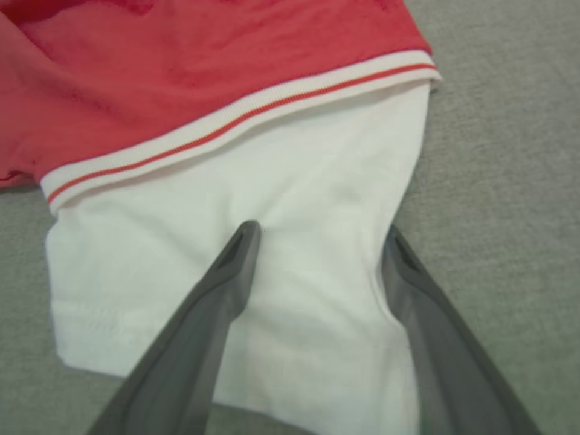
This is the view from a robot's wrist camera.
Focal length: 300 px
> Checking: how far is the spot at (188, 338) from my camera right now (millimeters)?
68 mm.
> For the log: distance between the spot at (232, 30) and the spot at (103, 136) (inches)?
Looks like 3.6 in.
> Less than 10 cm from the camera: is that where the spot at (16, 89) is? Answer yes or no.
no
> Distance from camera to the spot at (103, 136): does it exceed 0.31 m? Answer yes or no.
no
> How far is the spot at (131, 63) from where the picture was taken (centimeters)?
Its depth is about 17.9 cm.
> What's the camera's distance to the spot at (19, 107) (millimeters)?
It's 184 mm away.
